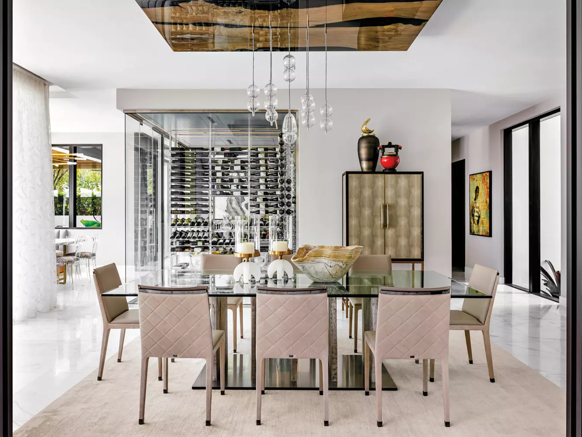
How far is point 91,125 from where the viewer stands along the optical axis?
25.5 ft

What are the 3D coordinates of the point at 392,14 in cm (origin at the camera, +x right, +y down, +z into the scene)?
(76, -154, 312)

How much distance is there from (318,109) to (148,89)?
220 centimetres

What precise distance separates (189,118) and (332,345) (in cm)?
373

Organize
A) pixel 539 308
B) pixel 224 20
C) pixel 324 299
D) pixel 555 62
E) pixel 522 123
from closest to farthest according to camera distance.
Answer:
pixel 324 299 < pixel 224 20 < pixel 555 62 < pixel 539 308 < pixel 522 123

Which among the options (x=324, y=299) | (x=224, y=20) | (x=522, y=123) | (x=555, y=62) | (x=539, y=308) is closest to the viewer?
(x=324, y=299)

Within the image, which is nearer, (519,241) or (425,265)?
(425,265)

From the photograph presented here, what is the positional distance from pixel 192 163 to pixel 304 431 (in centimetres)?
414

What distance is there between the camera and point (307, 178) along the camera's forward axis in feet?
17.6

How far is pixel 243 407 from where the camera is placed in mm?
2606

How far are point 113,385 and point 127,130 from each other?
3.49m

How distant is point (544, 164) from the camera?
19.6 feet

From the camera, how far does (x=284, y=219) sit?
562 centimetres

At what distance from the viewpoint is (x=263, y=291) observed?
2343 millimetres

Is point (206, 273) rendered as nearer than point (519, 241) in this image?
Yes

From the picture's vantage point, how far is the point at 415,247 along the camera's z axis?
5.02 meters

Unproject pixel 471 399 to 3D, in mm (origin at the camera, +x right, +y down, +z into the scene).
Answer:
(1182, 1179, 2711)

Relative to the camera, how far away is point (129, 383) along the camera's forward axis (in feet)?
9.70

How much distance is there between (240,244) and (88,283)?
503 cm

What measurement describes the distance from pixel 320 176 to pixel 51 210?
11.3ft

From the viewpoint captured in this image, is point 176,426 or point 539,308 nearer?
point 176,426

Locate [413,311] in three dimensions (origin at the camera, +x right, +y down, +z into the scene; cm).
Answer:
(69, 52, 233)

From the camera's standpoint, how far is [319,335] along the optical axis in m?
2.36
